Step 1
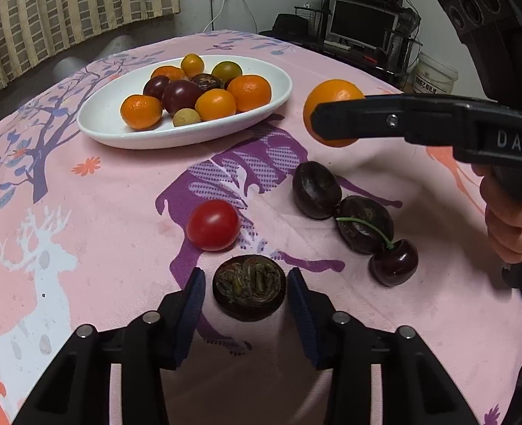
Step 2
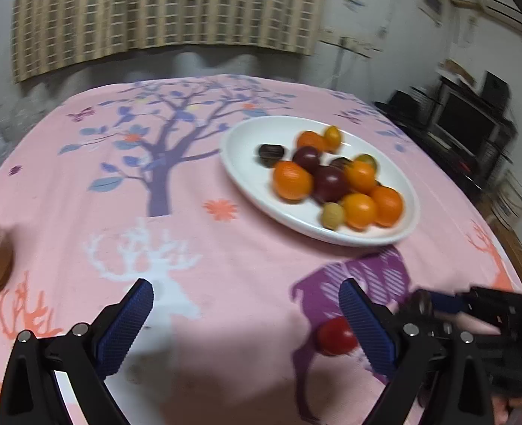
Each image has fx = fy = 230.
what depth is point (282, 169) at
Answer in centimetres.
22.3 cm

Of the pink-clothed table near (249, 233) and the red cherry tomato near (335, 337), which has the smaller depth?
the red cherry tomato

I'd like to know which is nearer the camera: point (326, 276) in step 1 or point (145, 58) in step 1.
point (326, 276) in step 1

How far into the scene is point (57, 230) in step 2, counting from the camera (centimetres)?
16.2 cm

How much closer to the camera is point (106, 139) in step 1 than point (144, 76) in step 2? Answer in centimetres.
66.1 cm

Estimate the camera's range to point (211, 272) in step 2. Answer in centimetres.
17.3 cm

